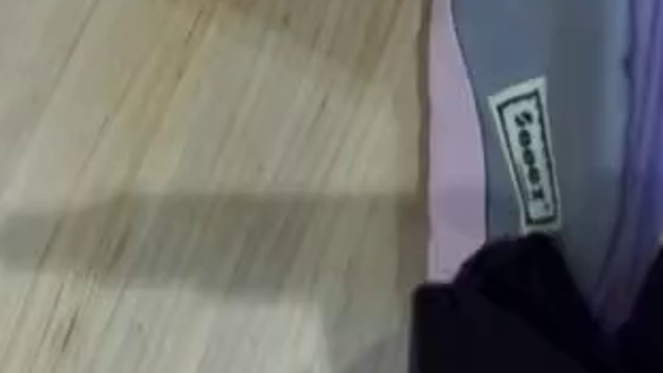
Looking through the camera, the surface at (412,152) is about 0.258 meters away.
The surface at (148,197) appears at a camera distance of 0.252 meters.
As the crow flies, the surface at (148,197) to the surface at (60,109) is 0.039 meters.
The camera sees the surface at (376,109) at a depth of 0.259 meters.
